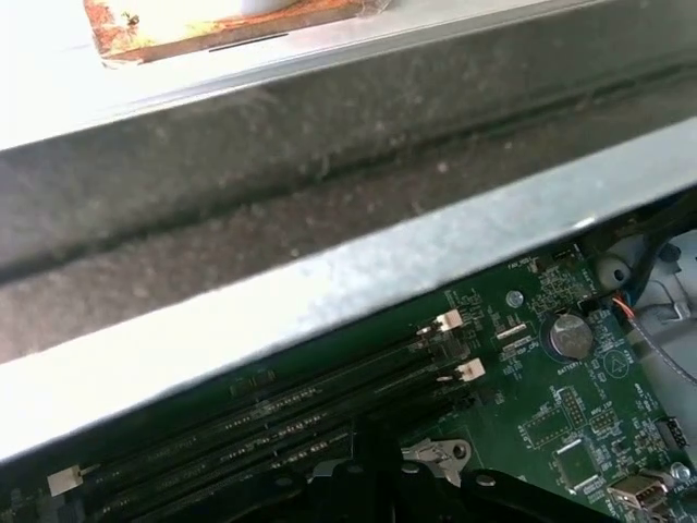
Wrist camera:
[request] From the camera, how far is the spot at pixel (486,287)?
[reply] 193 millimetres
[request] How far does the spot at pixel (20,449) sit from the spot at pixel (517,364)?
[reply] 188 millimetres
[request] closest to cam between the spot at pixel (290,405) and the spot at pixel (64,85)?
[reply] the spot at pixel (290,405)
[request] The spot at pixel (517,364) closer than the spot at pixel (20,449)? Return a boolean.
[reply] false
[request] Tell me which of the spot at pixel (369,462) and the spot at pixel (307,108) is more distant from the lens.
[reply] the spot at pixel (369,462)
[request] Can you estimate how far the spot at pixel (486,287) is from the spot at pixel (369,462)?
[reply] 106 millimetres
